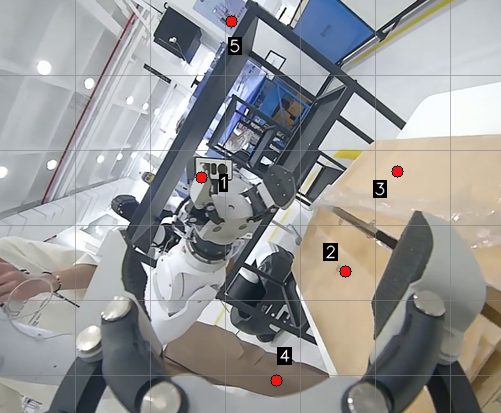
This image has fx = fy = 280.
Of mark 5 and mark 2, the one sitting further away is mark 5.
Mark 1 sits 0.307m from the camera.
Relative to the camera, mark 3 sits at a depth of 0.300m.
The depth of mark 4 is 0.845m.
